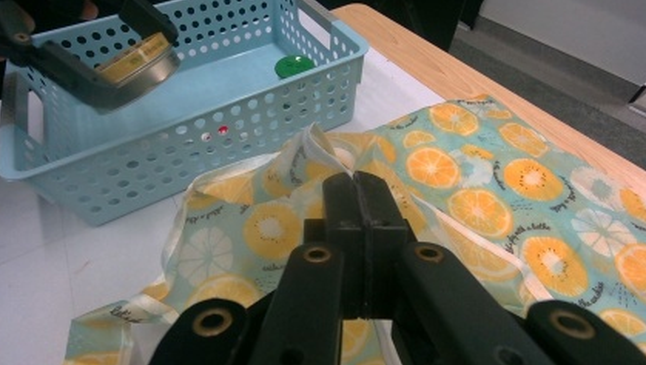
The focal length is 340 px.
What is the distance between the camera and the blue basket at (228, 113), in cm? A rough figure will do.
Somewhere near 26 centimetres.

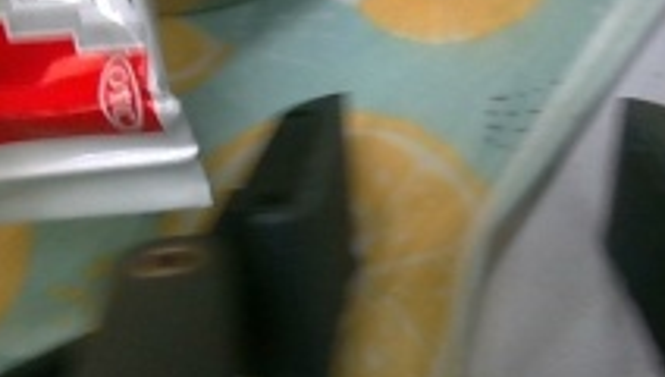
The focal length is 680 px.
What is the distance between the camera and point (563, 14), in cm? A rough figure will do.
Somewhere near 11 centimetres.

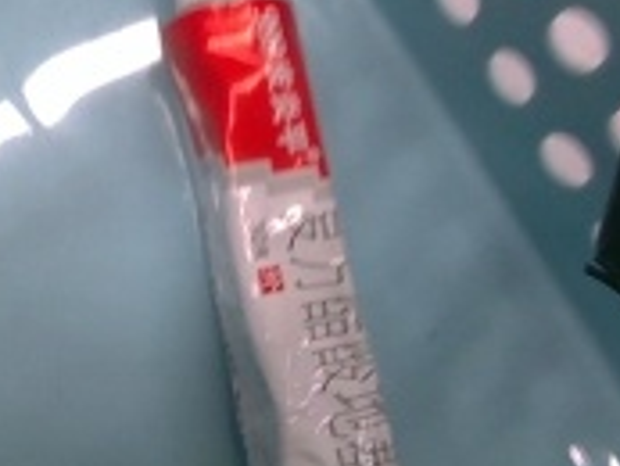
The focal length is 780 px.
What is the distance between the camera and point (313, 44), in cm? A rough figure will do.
Somewhere near 14 centimetres.

